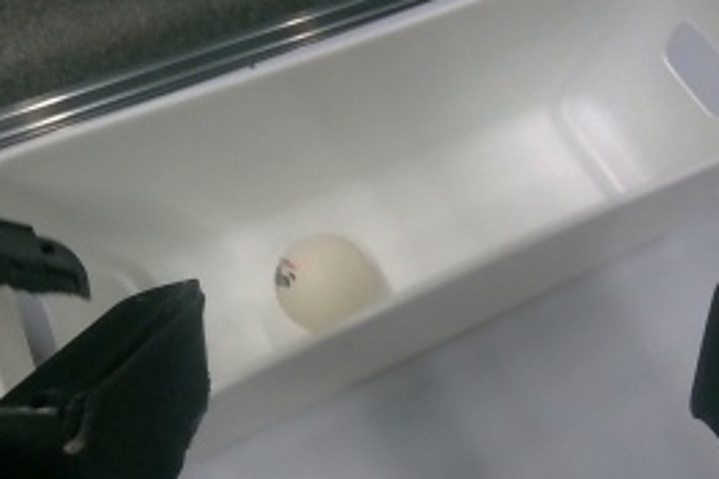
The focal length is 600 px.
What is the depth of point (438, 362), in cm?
26.1
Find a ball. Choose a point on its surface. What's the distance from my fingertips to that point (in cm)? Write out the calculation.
Where the fingertips would meet: at (437, 316), depth ≈ 11.2 cm
Ball: at (323, 283), depth ≈ 26.2 cm
Forward = object depth - fingertip depth = 26.2 - 11.2 = 15.0 cm
Right of the fingertips ≈ -3.8 cm
Down from the fingertips ≈ -0.6 cm
Straight-line distance = sqrt(forward^2 + right^2 + down^2) = sqrt(15.0^2 + (-3.8)^2 + (-0.6)^2) = 15.5 cm
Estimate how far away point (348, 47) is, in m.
0.208
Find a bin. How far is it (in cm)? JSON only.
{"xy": [684, 146], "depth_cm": 26.8}
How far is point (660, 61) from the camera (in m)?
0.263
